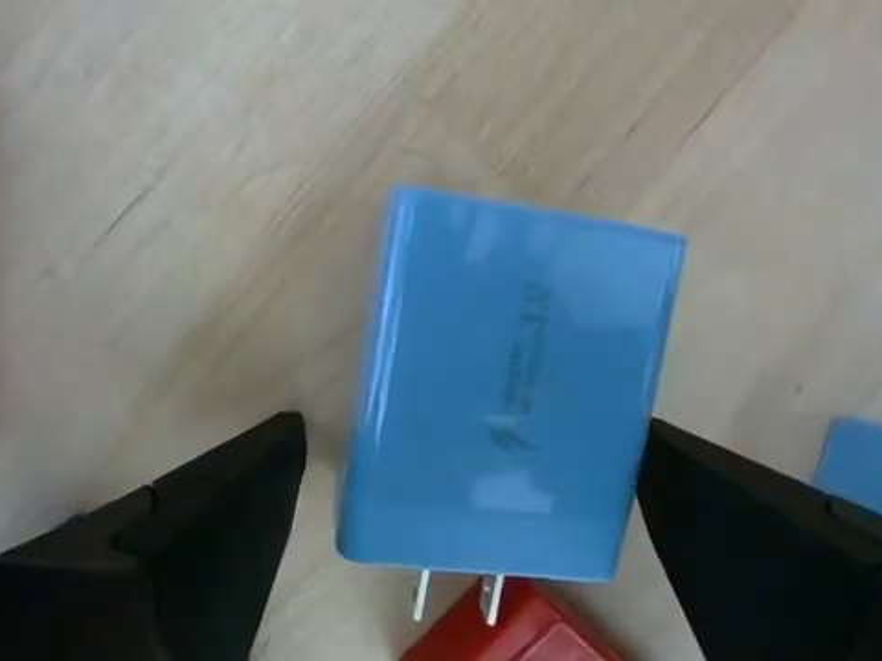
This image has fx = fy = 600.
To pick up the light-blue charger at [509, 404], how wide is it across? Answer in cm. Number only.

4.2

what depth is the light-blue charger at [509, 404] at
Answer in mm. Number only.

84

